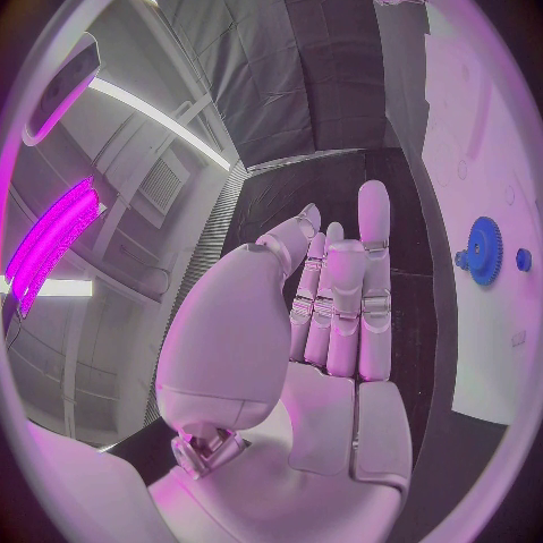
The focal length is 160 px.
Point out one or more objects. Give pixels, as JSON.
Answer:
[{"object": "blue gear", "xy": [488, 252]}, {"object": "board", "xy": [480, 340]}, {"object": "small blue peg", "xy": [524, 260]}]

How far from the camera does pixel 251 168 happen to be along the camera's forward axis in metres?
1.380

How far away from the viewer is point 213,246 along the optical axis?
1.184 metres

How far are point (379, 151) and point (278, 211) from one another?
831mm

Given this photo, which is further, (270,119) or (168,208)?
(168,208)

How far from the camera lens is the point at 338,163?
0.920 metres

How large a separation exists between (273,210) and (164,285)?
48.89 inches

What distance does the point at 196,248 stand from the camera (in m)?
1.310

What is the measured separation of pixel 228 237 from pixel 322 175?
0.776 m

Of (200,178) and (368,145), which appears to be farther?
(200,178)

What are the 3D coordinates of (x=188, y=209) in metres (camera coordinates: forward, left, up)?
(1.682, 1.025, 0.619)

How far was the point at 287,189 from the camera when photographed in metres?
1.031

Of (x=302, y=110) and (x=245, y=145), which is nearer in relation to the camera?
(x=302, y=110)

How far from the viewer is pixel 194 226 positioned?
1.549 meters

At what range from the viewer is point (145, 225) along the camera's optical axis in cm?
135.4

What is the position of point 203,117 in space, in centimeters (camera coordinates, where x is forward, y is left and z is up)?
(172.4, 102.1, 184.4)

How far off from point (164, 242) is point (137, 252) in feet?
1.112

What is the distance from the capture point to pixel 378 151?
81.0 cm
